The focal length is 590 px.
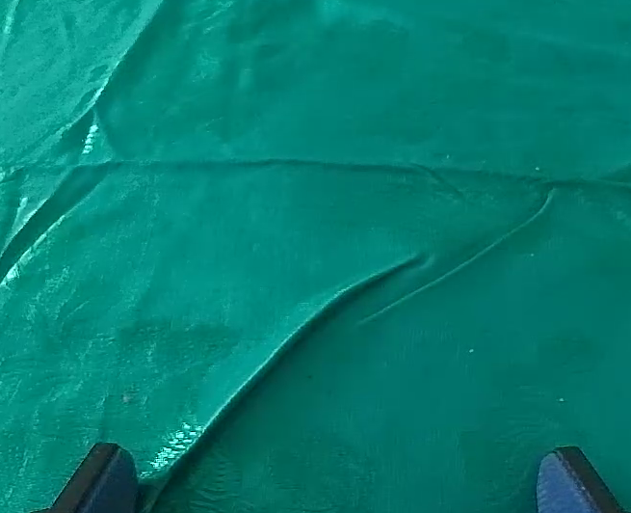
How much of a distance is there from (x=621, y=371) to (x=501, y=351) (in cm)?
3.0

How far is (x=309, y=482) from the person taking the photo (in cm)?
10.9

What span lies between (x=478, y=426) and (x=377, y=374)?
0.024m

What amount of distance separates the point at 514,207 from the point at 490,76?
2.70 inches

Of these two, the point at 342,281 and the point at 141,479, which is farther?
the point at 342,281

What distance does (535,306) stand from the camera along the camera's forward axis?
13.5cm

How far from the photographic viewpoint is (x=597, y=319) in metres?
0.132

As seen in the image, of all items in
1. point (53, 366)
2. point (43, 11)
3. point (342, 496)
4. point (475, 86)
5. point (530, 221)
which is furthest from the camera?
point (43, 11)

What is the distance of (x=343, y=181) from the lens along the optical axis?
0.540ft

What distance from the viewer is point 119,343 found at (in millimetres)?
132

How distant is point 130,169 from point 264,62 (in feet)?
0.226

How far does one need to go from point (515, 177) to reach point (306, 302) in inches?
2.91

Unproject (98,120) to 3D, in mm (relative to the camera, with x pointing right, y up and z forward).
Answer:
(-74, 48, 192)

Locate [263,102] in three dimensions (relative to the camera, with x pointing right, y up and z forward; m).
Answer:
(-0.017, 0.051, 0.192)

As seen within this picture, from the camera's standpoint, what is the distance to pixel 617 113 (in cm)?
18.7

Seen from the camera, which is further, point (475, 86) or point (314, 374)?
point (475, 86)

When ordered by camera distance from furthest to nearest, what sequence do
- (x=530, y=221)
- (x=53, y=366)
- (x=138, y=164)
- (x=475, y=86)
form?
(x=475, y=86) > (x=138, y=164) > (x=530, y=221) > (x=53, y=366)

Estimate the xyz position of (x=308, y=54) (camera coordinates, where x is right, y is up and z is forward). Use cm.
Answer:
(-0.3, 7.5, 21.3)

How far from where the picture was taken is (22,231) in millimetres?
159

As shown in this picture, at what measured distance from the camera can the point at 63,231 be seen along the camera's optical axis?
15.7 cm

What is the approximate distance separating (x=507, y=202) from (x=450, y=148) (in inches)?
1.04

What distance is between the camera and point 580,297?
0.446 feet

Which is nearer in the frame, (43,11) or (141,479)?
(141,479)
